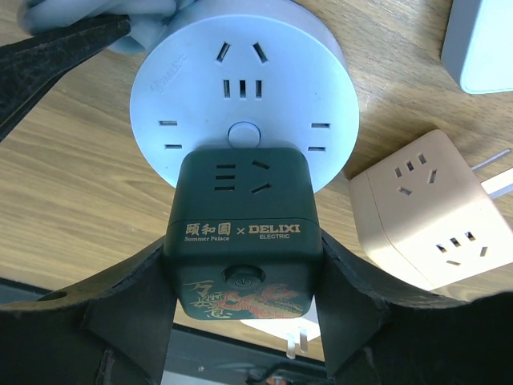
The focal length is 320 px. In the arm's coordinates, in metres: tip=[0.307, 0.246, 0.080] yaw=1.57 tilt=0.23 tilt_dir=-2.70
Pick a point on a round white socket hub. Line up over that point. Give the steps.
Round white socket hub: pixel (243, 74)
Where the gripper would land: (246, 236)
Gap right in the image ~ -0.001 m
Gap up in the image ~ 0.069 m
Image right, in the arm's axes = (cos(yaw), sin(yaw)) = (cos(1.57), sin(1.57)) = (0.001, 1.000)
Image up, in the arm's axes = (-sin(yaw), cos(yaw)) = (-1.000, 0.001)
Move = gap right * image right + gap up * image up = -0.001 * (0.001, 1.000) + 0.069 * (-1.000, 0.001) = (-0.069, -0.001) m
Goal = tip + move = (0.307, 0.246) + (-0.069, -0.001) = (0.238, 0.245) m
Length of the move = sqrt((-0.069)**2 + (-0.001)**2) = 0.069 m
Lined up before moving (within 0.02 m)? 0.069 >= 0.02, so no
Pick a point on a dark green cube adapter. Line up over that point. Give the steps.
Dark green cube adapter: pixel (243, 246)
Where the gripper would land: (246, 236)
Gap right in the image ~ 0.004 m
Gap up in the image ~ 0.028 m (measured in the arm's xy plane; from this camera angle, the point appears below the landing spot)
Image right, in the arm's axes = (cos(yaw), sin(yaw)) = (cos(1.57), sin(1.57)) = (0.001, 1.000)
Image up, in the arm's axes = (-sin(yaw), cos(yaw)) = (-1.000, 0.001)
Move = gap right * image right + gap up * image up = 0.004 * (0.001, 1.000) + 0.028 * (-1.000, 0.001) = (-0.028, 0.004) m
Goal = tip + move = (0.307, 0.246) + (-0.028, 0.004) = (0.279, 0.250) m
Length of the move = sqrt((-0.028)**2 + 0.004**2) = 0.028 m
Lined up before moving (within 0.02 m)? 0.028 >= 0.02, so no
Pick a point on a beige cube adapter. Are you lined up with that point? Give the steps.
Beige cube adapter: pixel (431, 228)
Where the gripper would land: (246, 236)
Gap right in the image ~ 0.081 m
Gap up in the image ~ 0.010 m
Image right, in the arm's axes = (cos(yaw), sin(yaw)) = (cos(1.57), sin(1.57)) = (0.001, 1.000)
Image up, in the arm's axes = (-sin(yaw), cos(yaw)) = (-1.000, 0.001)
Move = gap right * image right + gap up * image up = 0.081 * (0.001, 1.000) + 0.010 * (-1.000, 0.001) = (-0.010, 0.081) m
Goal = tip + move = (0.307, 0.246) + (-0.010, 0.081) = (0.297, 0.327) m
Length of the move = sqrt((-0.010)**2 + 0.081**2) = 0.082 m
Lined up (within 0.02 m)? 0.082 >= 0.02, so no
